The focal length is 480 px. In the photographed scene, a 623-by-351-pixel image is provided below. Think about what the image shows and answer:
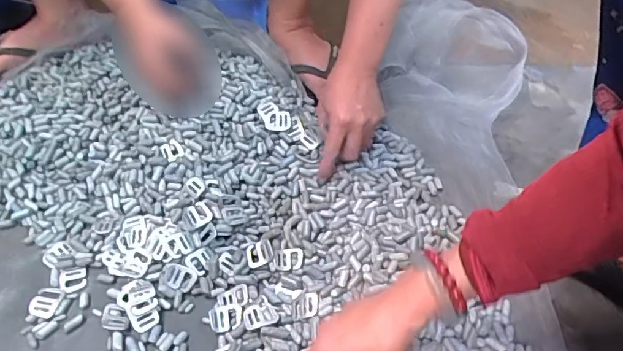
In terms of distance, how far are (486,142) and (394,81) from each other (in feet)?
0.511

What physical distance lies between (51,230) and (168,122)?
0.617 ft

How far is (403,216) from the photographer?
55.6 cm

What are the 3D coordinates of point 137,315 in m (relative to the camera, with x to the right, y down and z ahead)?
(-0.176, 0.140, 0.487)

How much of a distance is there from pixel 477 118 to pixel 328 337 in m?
0.415

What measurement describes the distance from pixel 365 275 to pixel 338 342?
14.4 cm

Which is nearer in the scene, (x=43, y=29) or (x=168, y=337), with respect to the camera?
(x=168, y=337)

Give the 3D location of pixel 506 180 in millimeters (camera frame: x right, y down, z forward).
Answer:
(244, 7, 605)

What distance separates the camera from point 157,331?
486 millimetres

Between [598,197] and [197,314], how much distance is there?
384mm

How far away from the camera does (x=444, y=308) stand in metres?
0.355

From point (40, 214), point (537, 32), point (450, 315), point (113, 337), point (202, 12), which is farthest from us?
point (537, 32)

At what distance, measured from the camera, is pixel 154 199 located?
0.580 meters

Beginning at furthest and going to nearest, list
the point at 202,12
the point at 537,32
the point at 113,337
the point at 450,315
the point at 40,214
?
the point at 537,32, the point at 202,12, the point at 40,214, the point at 113,337, the point at 450,315

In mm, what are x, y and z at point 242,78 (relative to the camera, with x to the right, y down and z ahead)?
(-99, -138, 693)

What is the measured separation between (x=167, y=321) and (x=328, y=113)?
11.48 inches

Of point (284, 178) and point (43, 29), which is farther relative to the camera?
point (43, 29)

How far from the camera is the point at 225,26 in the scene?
73.6 centimetres

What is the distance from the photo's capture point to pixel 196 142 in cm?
60.4

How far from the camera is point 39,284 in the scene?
1.701 ft

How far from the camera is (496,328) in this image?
1.557 ft

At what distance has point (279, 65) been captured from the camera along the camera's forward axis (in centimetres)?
72.7

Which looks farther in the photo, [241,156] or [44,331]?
[241,156]
